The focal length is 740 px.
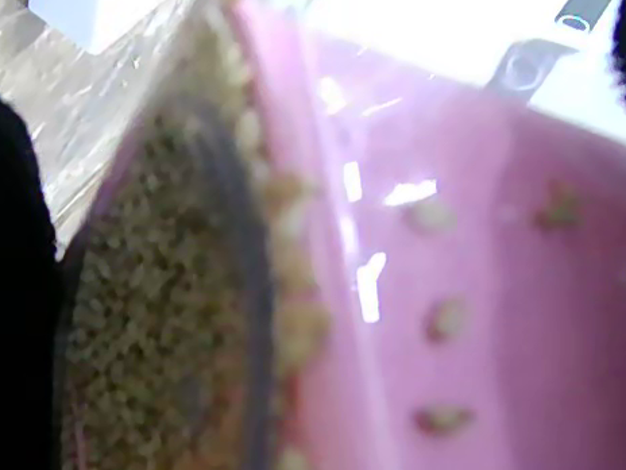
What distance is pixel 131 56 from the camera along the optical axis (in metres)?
0.38

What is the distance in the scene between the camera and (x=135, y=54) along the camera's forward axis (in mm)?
386

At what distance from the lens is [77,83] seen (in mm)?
339

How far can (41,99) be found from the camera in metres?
0.32

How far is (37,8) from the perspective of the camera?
0.25 m

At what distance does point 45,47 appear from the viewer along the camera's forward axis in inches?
11.35

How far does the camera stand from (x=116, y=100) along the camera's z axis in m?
0.41

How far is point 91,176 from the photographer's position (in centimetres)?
45.5
